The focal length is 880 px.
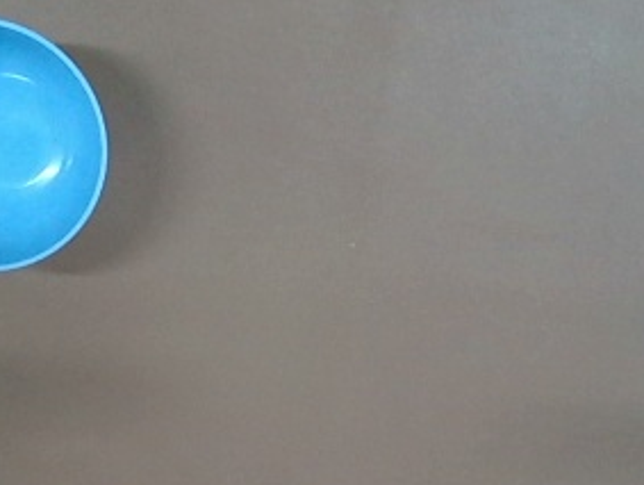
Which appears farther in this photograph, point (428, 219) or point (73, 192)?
point (428, 219)

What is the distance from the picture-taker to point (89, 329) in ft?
1.761

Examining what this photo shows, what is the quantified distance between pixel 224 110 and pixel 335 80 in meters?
0.068

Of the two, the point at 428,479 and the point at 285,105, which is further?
the point at 428,479

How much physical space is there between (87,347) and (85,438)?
60 mm

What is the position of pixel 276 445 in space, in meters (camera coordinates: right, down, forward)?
(-0.030, 0.130, 0.559)

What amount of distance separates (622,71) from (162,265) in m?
0.298

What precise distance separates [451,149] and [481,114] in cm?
2.6

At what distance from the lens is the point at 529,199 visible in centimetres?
55.1

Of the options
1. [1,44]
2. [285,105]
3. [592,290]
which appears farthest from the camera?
[592,290]

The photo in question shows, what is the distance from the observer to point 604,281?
22.18 inches

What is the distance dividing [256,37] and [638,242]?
26.6 cm

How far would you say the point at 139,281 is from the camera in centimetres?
53.5

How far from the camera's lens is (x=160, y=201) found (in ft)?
1.737

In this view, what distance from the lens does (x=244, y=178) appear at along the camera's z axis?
532mm

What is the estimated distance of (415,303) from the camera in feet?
1.817

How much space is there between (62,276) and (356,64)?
21.7cm

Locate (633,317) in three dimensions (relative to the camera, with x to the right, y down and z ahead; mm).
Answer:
(195, 48, 569)

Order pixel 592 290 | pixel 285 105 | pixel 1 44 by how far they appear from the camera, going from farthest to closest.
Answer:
pixel 592 290
pixel 285 105
pixel 1 44

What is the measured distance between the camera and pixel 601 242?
22.02 inches

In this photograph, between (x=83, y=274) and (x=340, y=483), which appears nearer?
(x=83, y=274)

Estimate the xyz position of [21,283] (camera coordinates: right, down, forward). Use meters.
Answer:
(-0.185, 0.025, 0.529)

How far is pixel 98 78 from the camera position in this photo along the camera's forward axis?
0.515m
